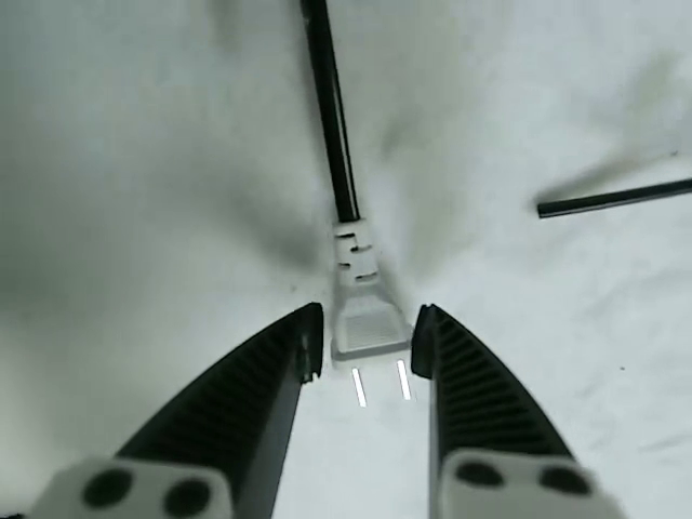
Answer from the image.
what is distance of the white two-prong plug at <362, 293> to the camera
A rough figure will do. Approximately 13 centimetres
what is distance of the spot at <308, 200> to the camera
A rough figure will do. Approximately 12 centimetres
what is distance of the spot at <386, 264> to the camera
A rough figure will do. Approximately 13 centimetres
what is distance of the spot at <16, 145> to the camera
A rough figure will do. Approximately 12 centimetres
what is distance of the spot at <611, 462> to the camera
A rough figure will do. Approximately 16 centimetres
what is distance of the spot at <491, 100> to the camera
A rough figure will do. Approximately 11 centimetres
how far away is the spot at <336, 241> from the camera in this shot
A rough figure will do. Approximately 13 centimetres
